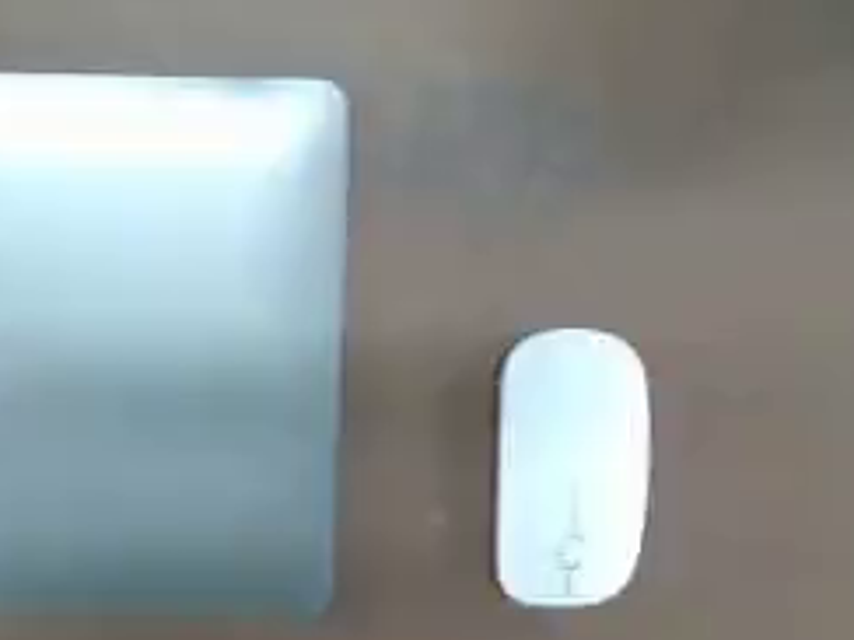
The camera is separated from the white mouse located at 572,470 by 53 centimeters.
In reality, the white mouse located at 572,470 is 6 centimeters wide.
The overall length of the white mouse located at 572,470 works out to 11 centimeters.
